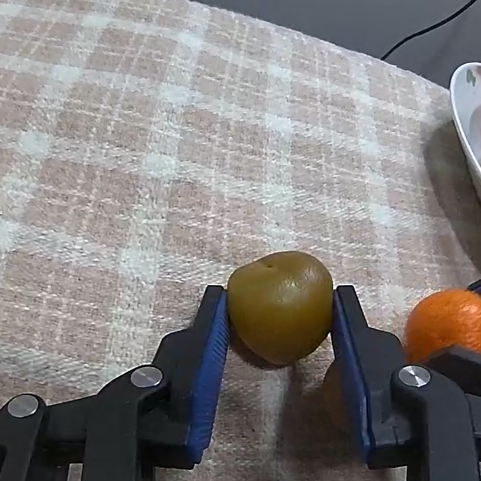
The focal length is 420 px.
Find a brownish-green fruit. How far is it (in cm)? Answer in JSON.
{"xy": [281, 306], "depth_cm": 10.8}
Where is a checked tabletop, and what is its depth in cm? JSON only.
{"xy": [17, 119], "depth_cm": 13.2}
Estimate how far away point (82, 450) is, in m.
0.062
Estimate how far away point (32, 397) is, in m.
0.066
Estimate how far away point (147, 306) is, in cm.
11.9
